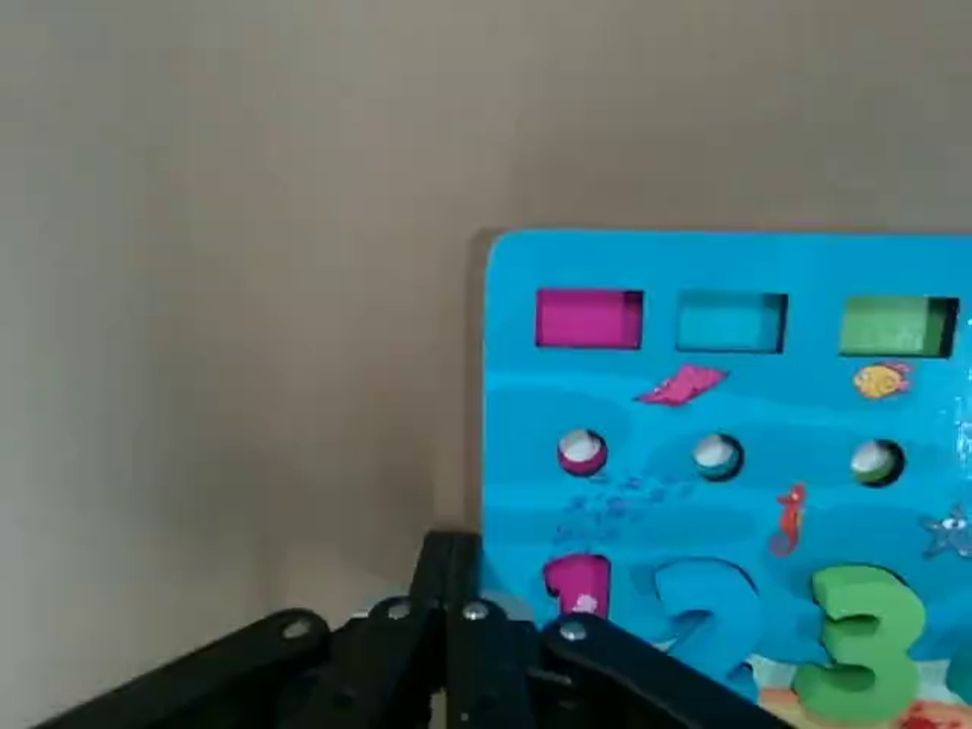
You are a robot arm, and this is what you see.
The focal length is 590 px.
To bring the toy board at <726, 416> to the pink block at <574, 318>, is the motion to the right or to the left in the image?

Left

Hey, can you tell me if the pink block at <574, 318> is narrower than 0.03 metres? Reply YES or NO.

YES

